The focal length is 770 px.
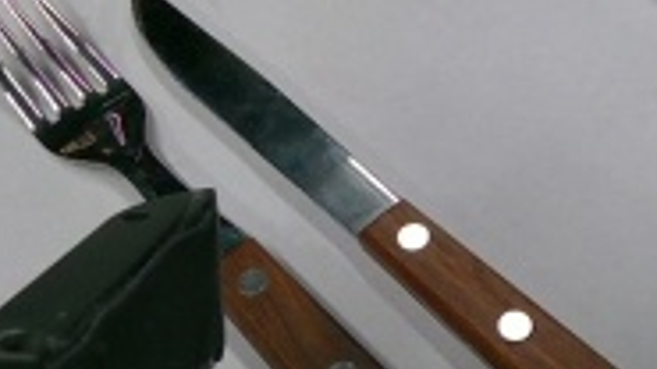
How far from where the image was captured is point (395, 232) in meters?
0.152

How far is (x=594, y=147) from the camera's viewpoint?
0.539 feet

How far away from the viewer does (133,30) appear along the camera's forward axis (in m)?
0.212

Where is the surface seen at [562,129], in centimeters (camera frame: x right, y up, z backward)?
(5.3, 1.2, -16.9)

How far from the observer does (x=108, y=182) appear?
0.180 meters

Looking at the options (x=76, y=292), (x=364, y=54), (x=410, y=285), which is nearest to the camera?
(x=76, y=292)

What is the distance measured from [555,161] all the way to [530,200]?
0.012 meters

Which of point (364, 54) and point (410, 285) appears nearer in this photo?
point (410, 285)

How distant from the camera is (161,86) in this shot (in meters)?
0.196

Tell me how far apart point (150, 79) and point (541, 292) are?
0.110 metres

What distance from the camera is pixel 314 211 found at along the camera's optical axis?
16.6cm

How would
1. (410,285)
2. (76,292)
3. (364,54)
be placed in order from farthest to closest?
(364,54), (410,285), (76,292)

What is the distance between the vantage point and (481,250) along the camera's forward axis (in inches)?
6.05

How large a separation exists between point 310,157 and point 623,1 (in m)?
0.092

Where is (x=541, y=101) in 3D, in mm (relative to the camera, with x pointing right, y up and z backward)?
(50, 20, -175)

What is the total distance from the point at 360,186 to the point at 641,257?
0.194ft

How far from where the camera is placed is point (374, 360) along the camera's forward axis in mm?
134

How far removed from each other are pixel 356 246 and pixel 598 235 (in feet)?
0.161

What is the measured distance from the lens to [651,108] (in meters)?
0.168

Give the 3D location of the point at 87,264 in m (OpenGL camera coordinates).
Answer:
(-0.022, -0.007, -0.076)

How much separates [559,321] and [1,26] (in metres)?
0.165
